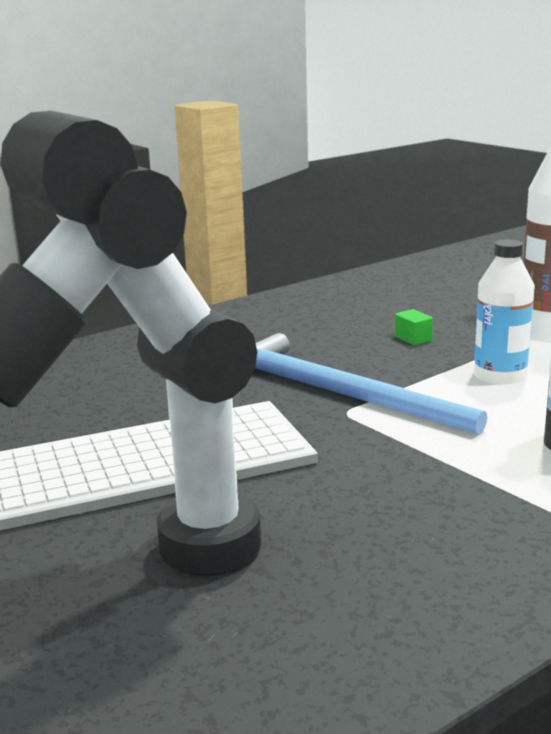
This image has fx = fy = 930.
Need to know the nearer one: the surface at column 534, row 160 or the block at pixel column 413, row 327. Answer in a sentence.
Weighing the surface at column 534, row 160 against the block at pixel column 413, row 327 for camera distance, the nearer is the block at pixel column 413, row 327.
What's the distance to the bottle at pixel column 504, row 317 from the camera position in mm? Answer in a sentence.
In this image, the depth of the bottle at pixel column 504, row 317 is roughly 1025 mm.
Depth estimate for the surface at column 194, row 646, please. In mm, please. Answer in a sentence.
The z-distance from the camera to the surface at column 194, row 646 is 657 mm.
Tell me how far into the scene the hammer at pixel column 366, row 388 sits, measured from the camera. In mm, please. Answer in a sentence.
From where the picture was taken, the hammer at pixel column 366, row 388 is about 1009 mm away.
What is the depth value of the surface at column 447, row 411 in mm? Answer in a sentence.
Along the camera's viewing axis, the surface at column 447, row 411 is 948 mm out.
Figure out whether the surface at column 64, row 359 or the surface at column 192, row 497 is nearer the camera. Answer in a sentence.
Checking the surface at column 192, row 497 against the surface at column 64, row 359, the one with less depth is the surface at column 192, row 497.
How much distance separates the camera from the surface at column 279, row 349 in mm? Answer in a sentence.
The estimated depth of the surface at column 279, row 349 from the camera is 1139 mm.
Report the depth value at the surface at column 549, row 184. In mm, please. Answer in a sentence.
From the viewpoint of this photo, the surface at column 549, row 184 is 1106 mm away.
